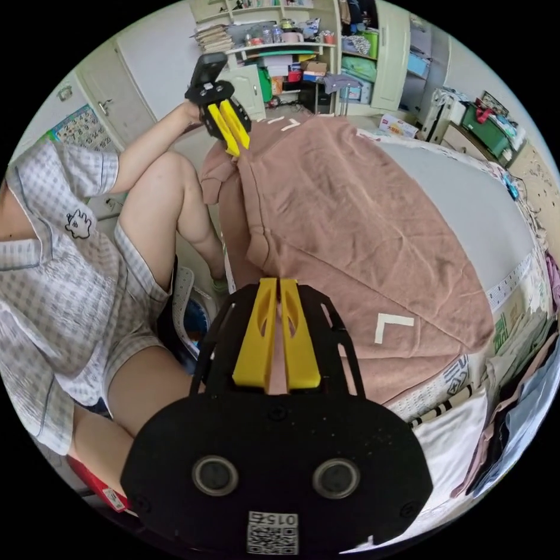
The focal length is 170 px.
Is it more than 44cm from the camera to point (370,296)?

No.

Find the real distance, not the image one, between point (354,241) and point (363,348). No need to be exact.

15cm or so.

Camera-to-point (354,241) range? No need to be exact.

It's 24cm away.

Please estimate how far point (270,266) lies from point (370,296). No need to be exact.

15cm or so.

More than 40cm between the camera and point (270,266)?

No.

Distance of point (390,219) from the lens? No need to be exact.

Maybe 25cm.

